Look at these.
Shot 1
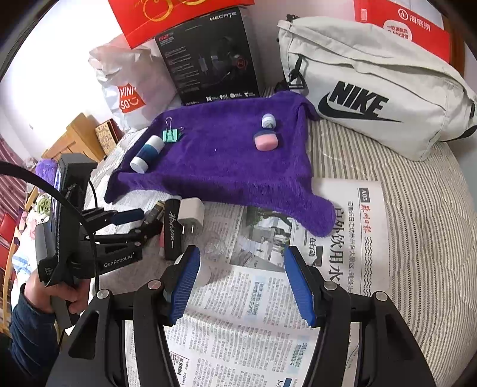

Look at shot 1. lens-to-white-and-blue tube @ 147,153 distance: 12.1 inches
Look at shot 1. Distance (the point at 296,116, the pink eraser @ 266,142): 3.3 inches
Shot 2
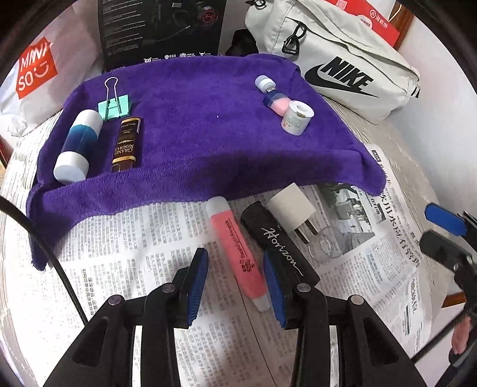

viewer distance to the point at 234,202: 5.9 inches
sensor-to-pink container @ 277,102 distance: 7.4 inches
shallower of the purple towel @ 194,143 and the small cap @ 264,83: the purple towel
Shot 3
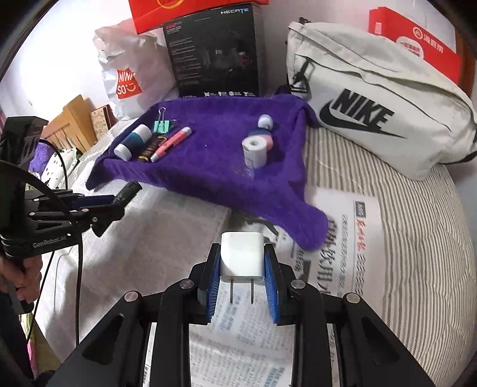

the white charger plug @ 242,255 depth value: 4.2 inches
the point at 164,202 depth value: 8.8 inches
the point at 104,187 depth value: 10.2 inches
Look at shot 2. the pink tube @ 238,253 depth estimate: 4.7 inches
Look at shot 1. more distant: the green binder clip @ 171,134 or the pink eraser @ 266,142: the green binder clip
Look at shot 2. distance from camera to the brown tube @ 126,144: 5.5 inches
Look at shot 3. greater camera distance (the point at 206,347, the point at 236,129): the point at 236,129
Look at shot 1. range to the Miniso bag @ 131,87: 12.2 inches
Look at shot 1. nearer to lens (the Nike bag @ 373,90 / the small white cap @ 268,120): the Nike bag
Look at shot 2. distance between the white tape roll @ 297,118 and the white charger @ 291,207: 4.2 inches
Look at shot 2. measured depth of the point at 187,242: 5.1 inches
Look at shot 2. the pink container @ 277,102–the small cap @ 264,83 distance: 1.9 inches
